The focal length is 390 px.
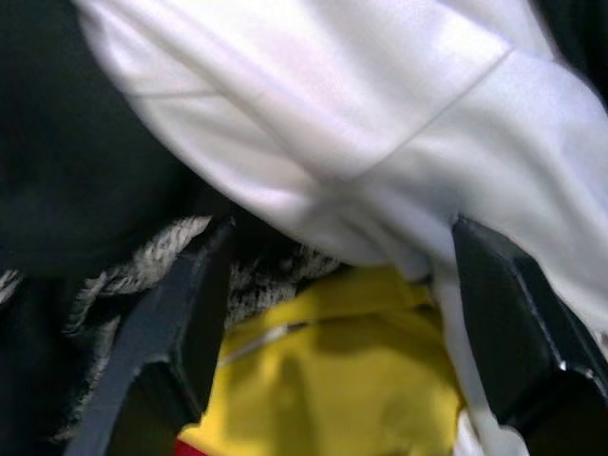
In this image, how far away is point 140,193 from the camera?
105 millimetres

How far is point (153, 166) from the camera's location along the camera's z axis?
0.339 ft

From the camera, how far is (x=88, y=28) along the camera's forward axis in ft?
0.291

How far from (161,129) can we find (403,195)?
0.065m

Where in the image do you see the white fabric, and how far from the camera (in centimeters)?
(381, 123), 9.4 centimeters

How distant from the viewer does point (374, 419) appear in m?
0.143

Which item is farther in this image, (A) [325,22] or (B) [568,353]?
(A) [325,22]

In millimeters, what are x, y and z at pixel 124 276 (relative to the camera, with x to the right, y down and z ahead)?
(-59, 16, 127)

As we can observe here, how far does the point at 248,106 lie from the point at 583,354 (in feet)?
0.275

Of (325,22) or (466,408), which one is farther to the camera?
(466,408)

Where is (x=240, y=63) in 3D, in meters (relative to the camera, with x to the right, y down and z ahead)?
(-0.014, -0.038, 0.089)

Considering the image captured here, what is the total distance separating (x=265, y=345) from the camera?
0.534 feet

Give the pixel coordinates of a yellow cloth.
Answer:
(351, 381)

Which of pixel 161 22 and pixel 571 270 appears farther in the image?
pixel 571 270

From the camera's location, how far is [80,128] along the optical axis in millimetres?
95

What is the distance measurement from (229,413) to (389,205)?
0.366 feet

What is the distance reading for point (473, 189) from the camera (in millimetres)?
101

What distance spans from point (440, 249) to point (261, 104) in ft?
0.205

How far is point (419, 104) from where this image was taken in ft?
0.301
